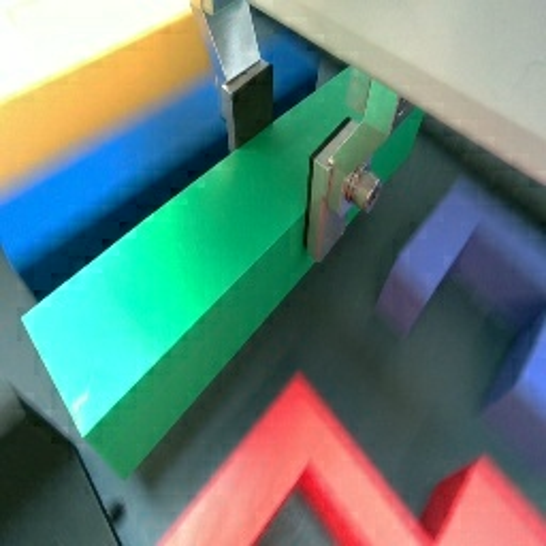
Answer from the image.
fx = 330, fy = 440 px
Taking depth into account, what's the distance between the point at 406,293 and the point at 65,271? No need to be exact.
Looks like 7 in.
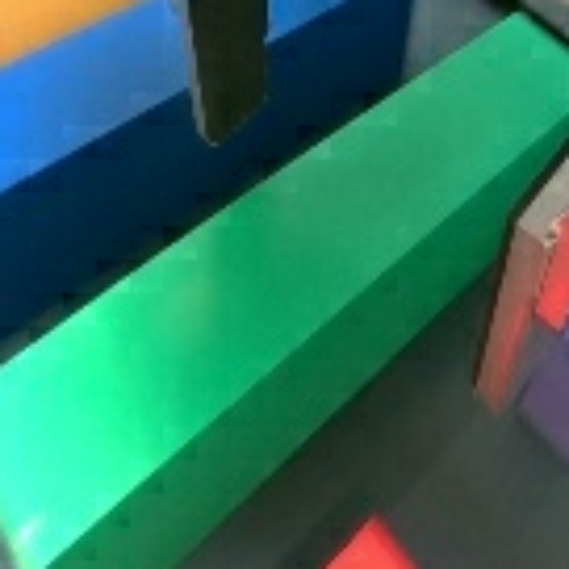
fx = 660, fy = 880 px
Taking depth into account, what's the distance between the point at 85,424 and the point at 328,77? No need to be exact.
Looks like 5 in.
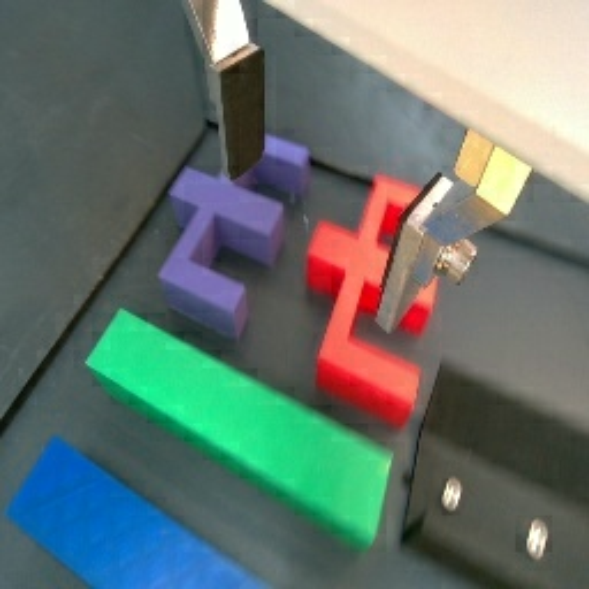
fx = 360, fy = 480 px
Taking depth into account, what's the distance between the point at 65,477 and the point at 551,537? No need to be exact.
Looks like 11 in.
